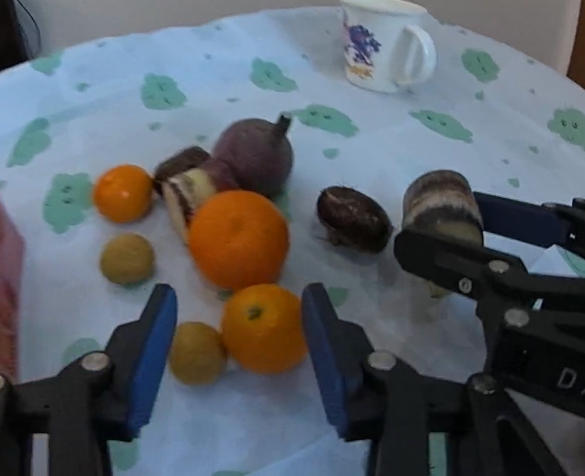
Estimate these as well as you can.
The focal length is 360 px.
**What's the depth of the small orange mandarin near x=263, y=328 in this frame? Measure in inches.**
4.8 inches

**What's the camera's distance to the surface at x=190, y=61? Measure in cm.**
34.2 centimeters

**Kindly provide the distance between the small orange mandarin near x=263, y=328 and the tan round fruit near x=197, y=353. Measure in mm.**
30 millimeters

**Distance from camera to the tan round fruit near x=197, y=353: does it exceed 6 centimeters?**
Yep

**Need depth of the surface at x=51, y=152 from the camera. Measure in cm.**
25.8 centimeters

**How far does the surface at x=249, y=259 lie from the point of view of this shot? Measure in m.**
0.154 meters

